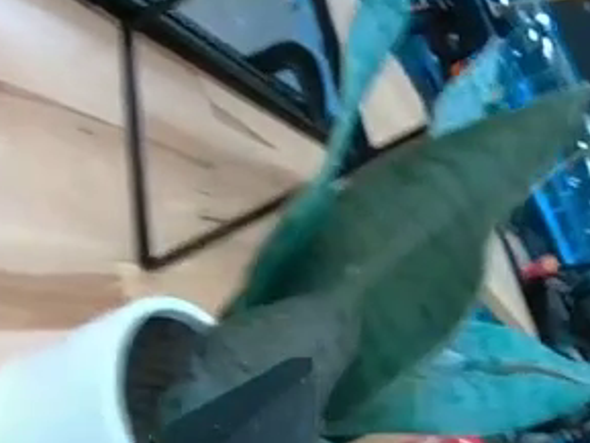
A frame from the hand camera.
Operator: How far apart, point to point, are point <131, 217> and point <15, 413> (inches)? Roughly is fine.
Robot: Just about 7 inches.
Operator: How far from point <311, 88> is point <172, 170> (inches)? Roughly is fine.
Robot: I'd say 12 inches.
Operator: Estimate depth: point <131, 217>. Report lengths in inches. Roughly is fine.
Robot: 17 inches, roughly.
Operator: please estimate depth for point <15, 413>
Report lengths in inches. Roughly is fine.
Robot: 10 inches.
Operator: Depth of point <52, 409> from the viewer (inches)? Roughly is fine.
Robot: Approximately 10 inches.
